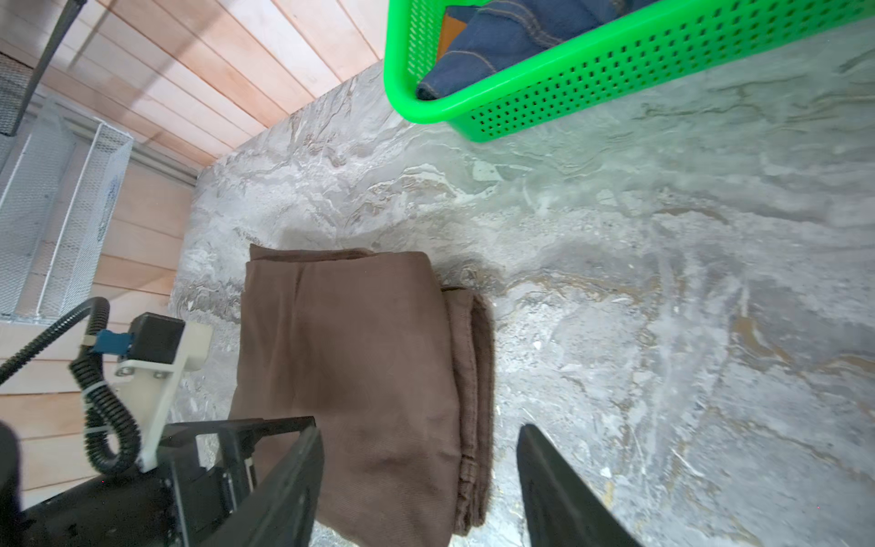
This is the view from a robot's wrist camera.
relative position of the denim garment near (515, 29) wrt fingertips in gripper coords
Answer in cm.
Answer: right 7.5 cm, up 13.3 cm, forward 20.9 cm
relative position of the green basket near (679, 37) wrt fingertips in gripper coords
Answer in cm.
Answer: right 16.2 cm, up 12.1 cm, forward 16.1 cm
